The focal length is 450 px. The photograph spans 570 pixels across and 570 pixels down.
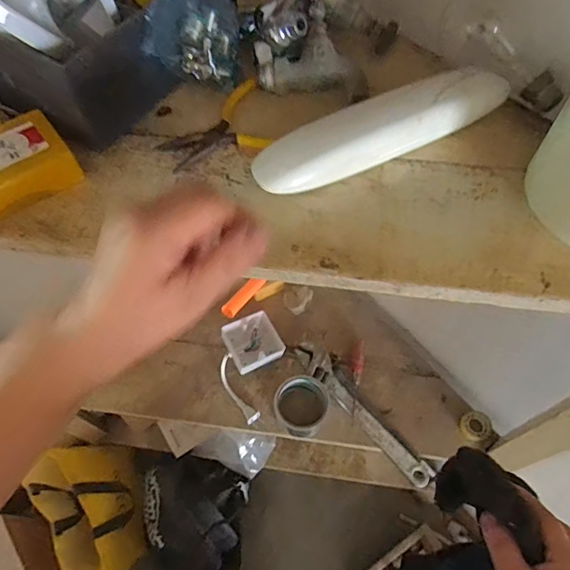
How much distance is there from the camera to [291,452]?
1.03m

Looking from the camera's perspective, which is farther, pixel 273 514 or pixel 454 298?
pixel 273 514

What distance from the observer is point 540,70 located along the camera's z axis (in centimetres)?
37.1

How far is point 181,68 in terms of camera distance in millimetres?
378

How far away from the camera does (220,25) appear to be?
38.8 centimetres

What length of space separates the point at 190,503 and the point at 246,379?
40.7cm

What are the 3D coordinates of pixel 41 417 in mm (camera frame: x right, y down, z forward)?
(-128, 70, 236)

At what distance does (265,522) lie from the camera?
1132 mm

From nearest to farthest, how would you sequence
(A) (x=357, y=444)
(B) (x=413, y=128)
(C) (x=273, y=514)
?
(B) (x=413, y=128), (A) (x=357, y=444), (C) (x=273, y=514)

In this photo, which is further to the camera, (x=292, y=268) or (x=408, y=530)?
(x=408, y=530)

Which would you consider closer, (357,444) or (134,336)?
(134,336)

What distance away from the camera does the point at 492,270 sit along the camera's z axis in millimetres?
299

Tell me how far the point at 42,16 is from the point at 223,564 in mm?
1021

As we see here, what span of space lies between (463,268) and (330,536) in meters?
1.00

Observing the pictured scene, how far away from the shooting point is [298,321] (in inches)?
32.64

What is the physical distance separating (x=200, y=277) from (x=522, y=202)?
245 mm

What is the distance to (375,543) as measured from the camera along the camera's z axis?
3.413ft

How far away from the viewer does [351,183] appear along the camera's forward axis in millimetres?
341

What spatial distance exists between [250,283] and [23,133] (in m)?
0.49

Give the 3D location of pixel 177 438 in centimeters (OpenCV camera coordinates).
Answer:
(-24.2, 34.5, 101.1)

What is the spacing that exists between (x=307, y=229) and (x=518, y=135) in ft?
0.64

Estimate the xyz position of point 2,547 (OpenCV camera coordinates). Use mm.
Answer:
(-551, 512, 877)

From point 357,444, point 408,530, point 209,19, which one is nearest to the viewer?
point 209,19
